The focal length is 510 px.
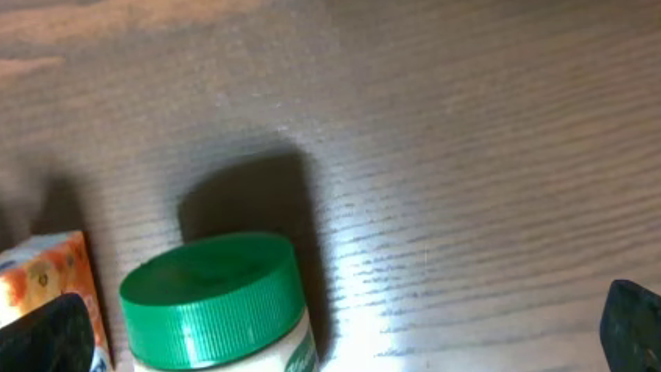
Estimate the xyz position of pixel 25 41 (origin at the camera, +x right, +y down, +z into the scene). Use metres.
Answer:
(-0.130, -0.062, 0.213)

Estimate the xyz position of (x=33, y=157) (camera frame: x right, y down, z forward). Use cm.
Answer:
(-13.2, -1.3, 22.6)

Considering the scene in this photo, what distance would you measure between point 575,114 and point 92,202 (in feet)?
0.692

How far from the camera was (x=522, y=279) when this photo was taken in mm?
222

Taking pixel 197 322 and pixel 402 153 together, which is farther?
pixel 402 153

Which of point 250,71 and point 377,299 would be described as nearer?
point 250,71

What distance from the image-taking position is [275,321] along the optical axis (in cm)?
17.2

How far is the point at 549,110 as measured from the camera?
0.203 metres

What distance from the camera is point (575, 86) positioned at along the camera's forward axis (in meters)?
0.200

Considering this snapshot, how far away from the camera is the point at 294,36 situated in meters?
0.203

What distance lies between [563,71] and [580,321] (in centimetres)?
10.9

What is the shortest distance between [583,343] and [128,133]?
219 mm

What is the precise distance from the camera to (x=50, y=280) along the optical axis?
0.208 meters

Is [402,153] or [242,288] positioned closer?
[242,288]

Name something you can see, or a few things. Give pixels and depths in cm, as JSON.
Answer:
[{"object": "green-lidded jar", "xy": [216, 314], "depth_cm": 16.2}]

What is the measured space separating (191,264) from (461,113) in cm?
12.1

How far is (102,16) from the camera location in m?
0.208

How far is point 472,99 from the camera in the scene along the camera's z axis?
0.670ft
